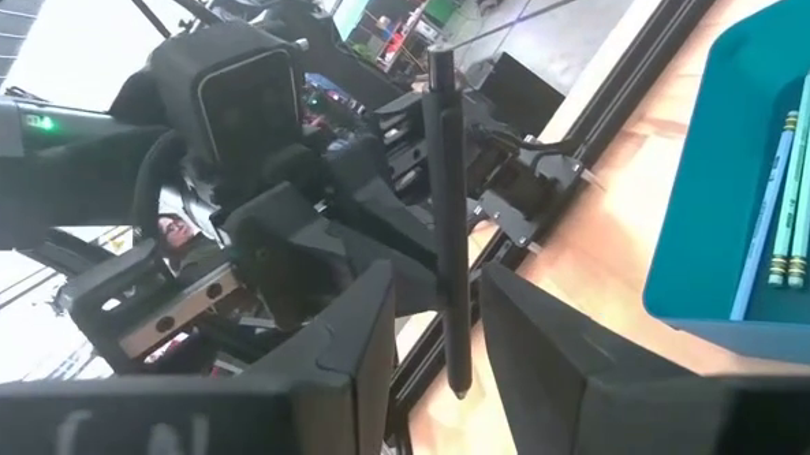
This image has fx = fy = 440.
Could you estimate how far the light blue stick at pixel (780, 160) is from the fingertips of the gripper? approx 33.9 cm
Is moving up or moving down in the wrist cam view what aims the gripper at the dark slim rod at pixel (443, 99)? Shift up, then it points at the dark slim rod at pixel (443, 99).
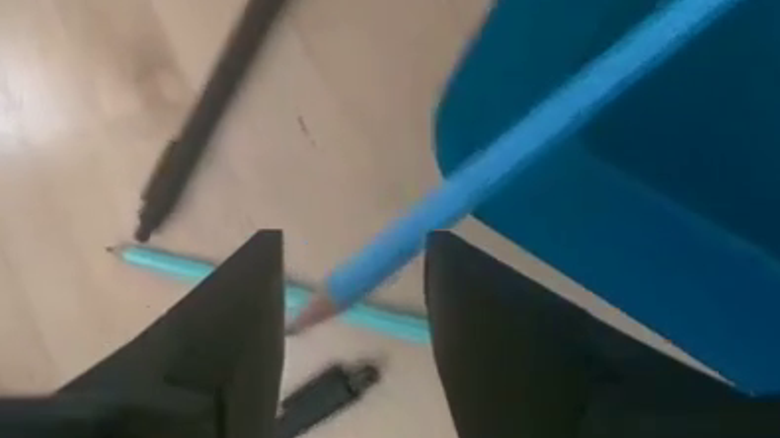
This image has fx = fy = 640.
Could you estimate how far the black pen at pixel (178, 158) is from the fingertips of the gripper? approx 14.8 cm
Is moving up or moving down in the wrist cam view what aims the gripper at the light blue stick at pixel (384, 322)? Shift down, then it points at the light blue stick at pixel (384, 322).
